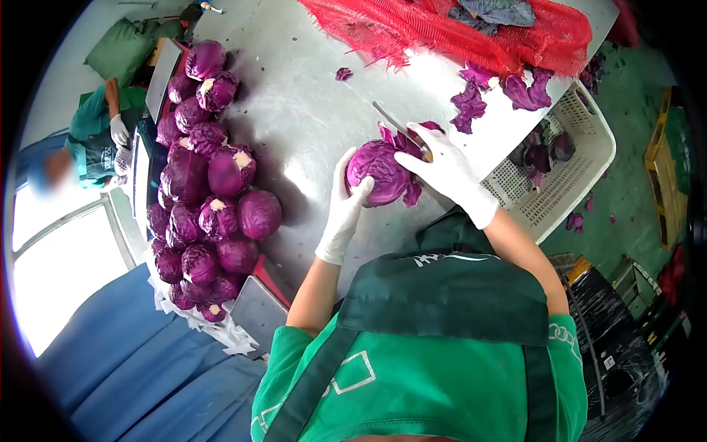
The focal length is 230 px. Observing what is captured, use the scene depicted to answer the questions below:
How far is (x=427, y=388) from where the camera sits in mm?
137

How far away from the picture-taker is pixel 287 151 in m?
0.479

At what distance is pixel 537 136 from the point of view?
61.3 cm

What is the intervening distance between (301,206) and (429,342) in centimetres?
43.3

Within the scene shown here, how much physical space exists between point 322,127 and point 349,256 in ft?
0.961

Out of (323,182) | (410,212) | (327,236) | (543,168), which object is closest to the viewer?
(327,236)

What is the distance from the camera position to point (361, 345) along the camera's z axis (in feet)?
0.623

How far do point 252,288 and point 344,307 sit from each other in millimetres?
378

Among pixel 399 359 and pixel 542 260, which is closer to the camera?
pixel 399 359

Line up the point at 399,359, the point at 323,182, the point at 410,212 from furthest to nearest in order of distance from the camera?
1. the point at 323,182
2. the point at 410,212
3. the point at 399,359

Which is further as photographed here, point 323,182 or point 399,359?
point 323,182

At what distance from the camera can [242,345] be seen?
0.785 meters

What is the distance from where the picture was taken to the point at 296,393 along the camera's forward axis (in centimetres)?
15.6

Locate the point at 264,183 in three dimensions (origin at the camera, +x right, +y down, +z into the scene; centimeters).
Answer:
(-23.9, -10.1, 53.1)

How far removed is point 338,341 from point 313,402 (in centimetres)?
6.8

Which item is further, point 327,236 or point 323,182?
point 323,182

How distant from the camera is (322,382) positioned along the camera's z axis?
16.3 cm

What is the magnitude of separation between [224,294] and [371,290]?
0.554 m

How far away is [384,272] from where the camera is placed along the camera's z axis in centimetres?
25.5

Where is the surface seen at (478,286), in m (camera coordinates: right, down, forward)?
(0.126, 0.067, 0.210)

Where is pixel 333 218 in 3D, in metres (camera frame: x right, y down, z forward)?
(-0.040, -0.007, 0.360)

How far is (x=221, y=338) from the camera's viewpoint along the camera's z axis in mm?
815

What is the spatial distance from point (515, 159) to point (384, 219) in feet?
2.095
